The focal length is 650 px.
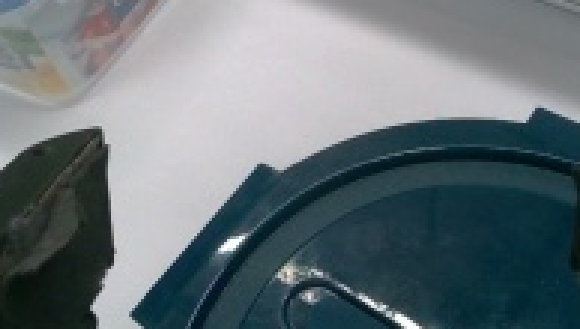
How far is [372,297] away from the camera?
0.144m

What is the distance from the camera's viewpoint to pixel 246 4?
304mm

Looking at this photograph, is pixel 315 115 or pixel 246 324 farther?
pixel 315 115

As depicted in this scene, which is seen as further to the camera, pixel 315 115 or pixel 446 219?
pixel 315 115

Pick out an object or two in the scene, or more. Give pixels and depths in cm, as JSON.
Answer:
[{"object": "dark blue lid", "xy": [402, 324], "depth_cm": 14.0}]

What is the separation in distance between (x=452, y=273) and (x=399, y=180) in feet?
0.088

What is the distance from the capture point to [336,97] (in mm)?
265

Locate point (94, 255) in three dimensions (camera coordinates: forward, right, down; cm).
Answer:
(9.3, -2.8, 1.3)

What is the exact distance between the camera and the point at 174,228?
0.245m

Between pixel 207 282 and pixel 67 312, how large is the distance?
70mm

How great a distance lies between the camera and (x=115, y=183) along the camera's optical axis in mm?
261

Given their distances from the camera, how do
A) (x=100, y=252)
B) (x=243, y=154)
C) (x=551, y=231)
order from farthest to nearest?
(x=243, y=154) > (x=551, y=231) > (x=100, y=252)

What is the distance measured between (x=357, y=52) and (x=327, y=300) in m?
0.154

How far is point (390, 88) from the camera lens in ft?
0.864

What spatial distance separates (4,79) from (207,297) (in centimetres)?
18.6

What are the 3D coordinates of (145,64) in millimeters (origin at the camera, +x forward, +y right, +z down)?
(294, -66, -46)

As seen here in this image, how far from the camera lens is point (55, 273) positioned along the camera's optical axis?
0.081 meters

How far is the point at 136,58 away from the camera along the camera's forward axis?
0.974ft
